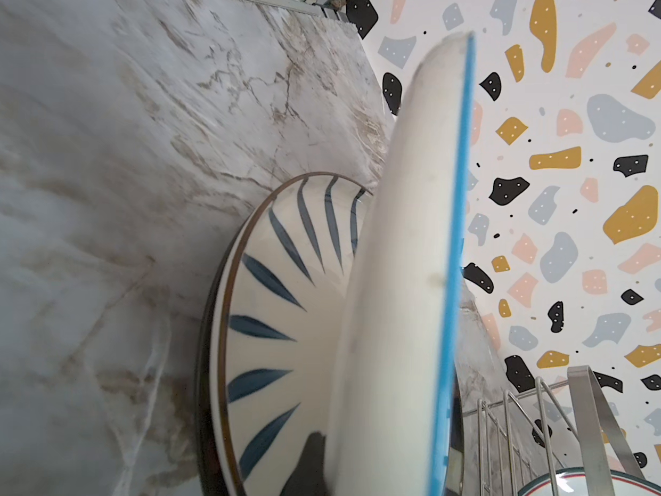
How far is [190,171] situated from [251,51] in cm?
11.3

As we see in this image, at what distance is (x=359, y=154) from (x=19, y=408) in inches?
10.84

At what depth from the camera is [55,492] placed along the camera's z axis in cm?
11.4

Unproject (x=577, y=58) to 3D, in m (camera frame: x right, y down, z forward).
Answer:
(0.248, -0.176, 0.346)

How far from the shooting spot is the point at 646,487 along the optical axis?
0.258 m

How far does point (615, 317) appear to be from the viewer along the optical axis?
41.3cm

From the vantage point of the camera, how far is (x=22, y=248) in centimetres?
12.6

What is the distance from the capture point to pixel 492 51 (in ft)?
1.242

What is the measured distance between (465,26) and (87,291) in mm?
416

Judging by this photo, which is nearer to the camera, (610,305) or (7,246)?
(7,246)

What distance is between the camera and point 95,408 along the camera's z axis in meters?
0.128

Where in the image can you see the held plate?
(396, 302)

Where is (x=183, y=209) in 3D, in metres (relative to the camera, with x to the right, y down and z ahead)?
(-0.070, -0.017, 0.175)

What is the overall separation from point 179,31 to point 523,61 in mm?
338

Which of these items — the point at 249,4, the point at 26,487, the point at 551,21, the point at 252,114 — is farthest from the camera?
the point at 551,21

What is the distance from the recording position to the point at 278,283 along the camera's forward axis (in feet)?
0.559

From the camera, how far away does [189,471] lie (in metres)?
0.143

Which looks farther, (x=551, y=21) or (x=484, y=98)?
(x=484, y=98)
